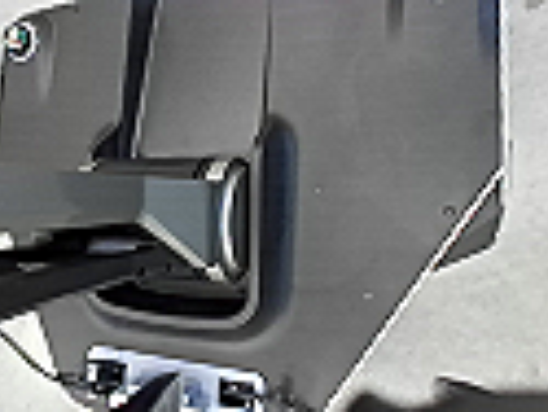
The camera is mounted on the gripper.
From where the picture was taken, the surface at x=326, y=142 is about sixteen inches away.
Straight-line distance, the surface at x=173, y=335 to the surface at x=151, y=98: twelve inches.
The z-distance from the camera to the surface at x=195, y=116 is nineteen inches.
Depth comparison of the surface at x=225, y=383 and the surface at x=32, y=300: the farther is the surface at x=225, y=383.
